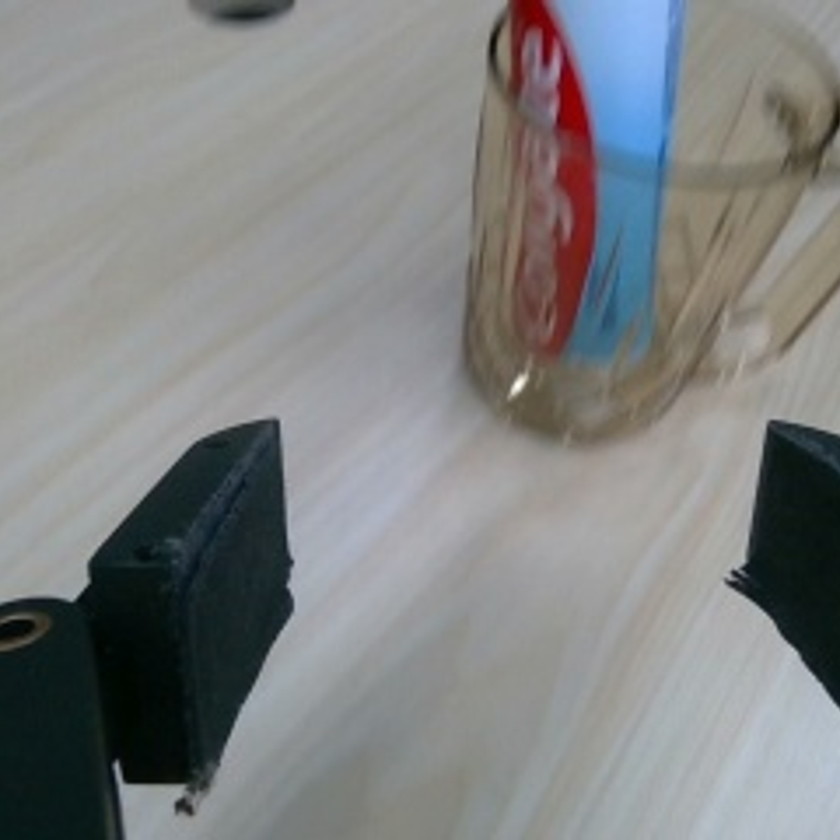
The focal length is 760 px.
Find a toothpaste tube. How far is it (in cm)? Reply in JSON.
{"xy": [596, 47], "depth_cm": 16.3}
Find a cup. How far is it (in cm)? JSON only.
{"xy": [761, 250], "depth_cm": 18.3}
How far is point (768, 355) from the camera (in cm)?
24.6
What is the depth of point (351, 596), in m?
0.196
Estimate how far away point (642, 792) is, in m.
0.176
